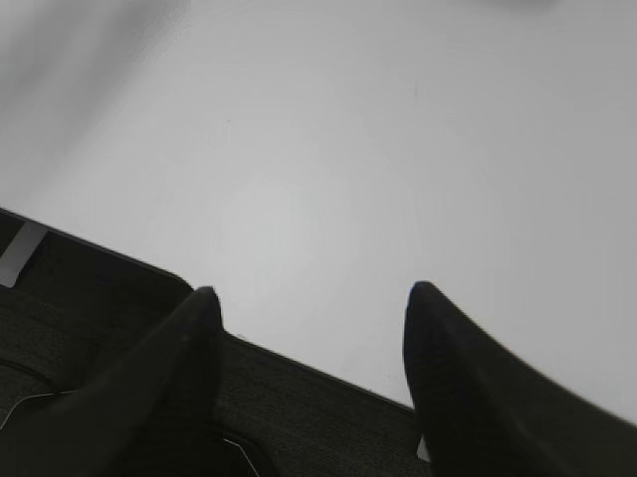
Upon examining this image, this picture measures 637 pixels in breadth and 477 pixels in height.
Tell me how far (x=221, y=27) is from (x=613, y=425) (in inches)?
17.03

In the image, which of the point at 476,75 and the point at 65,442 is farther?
the point at 476,75

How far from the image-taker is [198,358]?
0.097 m

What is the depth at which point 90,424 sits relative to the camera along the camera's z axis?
2.60 inches

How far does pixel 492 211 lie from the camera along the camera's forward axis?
348 mm

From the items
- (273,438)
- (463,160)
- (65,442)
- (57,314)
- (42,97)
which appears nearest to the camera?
(65,442)

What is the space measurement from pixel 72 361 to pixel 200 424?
101.9 centimetres

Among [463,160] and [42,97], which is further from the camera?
[42,97]

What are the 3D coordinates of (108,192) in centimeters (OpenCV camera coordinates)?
(-15.5, -2.1, 36.0)

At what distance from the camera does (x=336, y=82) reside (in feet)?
1.317

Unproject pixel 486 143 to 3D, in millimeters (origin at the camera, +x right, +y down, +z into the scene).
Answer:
(126, -59, 373)

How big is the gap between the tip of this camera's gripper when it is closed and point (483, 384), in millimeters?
51

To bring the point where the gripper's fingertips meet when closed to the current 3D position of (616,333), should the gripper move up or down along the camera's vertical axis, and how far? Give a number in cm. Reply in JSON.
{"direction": "down", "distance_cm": 4.6}

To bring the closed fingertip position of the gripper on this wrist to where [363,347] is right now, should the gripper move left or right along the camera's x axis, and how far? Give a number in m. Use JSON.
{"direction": "right", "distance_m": 0.028}

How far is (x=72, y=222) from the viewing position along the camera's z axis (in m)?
0.350

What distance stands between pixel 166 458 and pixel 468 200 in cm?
30.8

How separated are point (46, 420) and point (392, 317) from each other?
26.5cm

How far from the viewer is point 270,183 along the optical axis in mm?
361

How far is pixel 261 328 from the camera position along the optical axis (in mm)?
315

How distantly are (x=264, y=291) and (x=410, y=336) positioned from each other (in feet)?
0.722

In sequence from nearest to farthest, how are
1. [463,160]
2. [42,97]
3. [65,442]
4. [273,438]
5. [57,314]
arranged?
[65,442]
[463,160]
[42,97]
[273,438]
[57,314]

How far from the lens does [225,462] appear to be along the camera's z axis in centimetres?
83.2

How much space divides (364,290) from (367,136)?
12.4 cm

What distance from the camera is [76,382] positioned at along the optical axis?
0.958 meters

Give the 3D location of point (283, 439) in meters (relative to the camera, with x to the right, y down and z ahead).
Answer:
(-0.071, 0.415, 0.927)

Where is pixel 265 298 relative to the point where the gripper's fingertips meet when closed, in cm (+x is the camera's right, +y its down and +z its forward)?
(-3.6, 2.7, 20.2)
